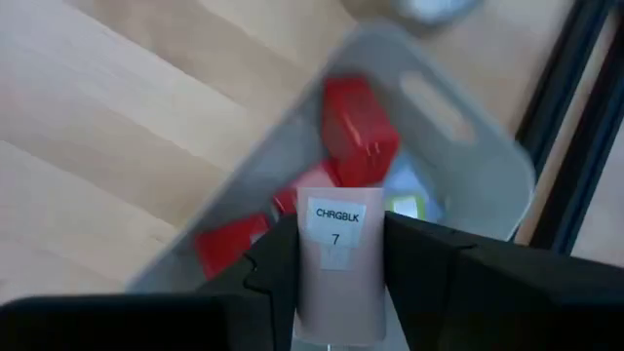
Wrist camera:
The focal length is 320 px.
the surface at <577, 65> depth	27 centimetres.
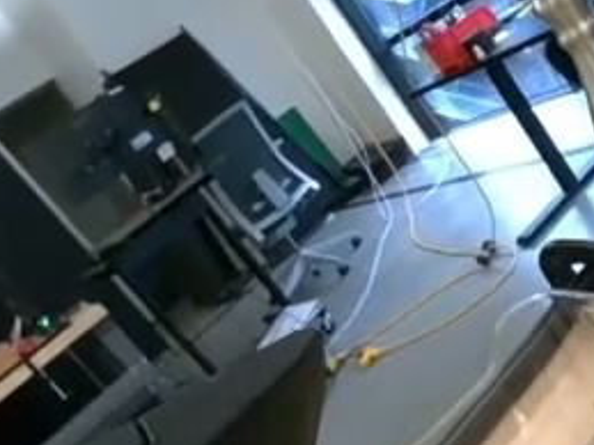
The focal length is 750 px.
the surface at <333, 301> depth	398 centimetres.
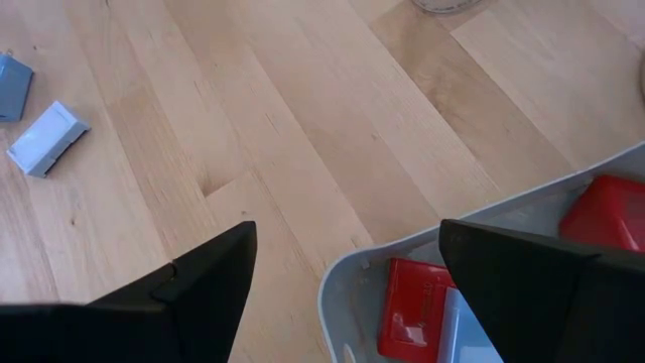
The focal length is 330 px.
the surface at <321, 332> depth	22 centimetres.
